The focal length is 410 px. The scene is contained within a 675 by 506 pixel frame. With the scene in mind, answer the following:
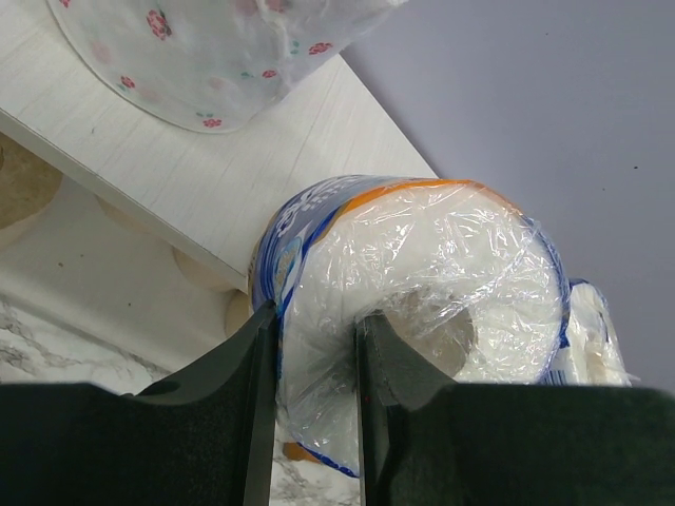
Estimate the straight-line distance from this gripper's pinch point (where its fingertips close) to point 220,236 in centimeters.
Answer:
8.3

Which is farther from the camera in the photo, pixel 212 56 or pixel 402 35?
pixel 402 35

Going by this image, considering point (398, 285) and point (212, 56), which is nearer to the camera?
point (398, 285)

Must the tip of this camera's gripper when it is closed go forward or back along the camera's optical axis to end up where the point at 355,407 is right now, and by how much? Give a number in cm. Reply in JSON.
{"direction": "back", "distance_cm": 1.9}

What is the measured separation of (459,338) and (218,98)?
14.0 cm

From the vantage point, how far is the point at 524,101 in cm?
30.8

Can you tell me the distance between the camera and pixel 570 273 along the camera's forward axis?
17.78 inches

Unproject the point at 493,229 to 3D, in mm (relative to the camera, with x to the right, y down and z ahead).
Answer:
(46, -9, 126)

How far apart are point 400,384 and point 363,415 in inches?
0.93

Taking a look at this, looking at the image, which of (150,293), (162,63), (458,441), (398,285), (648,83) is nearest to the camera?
(458,441)

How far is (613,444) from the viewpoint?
31mm

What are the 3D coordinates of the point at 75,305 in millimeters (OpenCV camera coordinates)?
(-259, 45, 399)

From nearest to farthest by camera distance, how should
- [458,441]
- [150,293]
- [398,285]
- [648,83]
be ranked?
[458,441], [398,285], [648,83], [150,293]

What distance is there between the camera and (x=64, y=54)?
169 mm

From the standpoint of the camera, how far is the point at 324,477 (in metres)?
0.66

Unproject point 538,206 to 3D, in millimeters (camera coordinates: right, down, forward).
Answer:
(185, -49, 387)

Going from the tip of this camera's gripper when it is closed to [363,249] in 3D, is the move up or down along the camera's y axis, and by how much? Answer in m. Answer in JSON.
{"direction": "up", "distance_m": 0.021}

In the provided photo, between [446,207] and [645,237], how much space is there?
13.91 inches

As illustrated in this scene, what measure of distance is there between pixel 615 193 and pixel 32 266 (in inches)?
20.64

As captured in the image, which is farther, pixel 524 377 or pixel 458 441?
pixel 524 377

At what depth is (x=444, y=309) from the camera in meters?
0.13

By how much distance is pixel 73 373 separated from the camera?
44.0 cm

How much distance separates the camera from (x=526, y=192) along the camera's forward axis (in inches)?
14.84

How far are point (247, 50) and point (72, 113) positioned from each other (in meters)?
0.08

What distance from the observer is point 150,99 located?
0.18 m

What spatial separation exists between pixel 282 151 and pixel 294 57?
0.09 metres

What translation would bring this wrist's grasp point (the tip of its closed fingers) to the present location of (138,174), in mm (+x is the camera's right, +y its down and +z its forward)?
(-83, -56, 33)
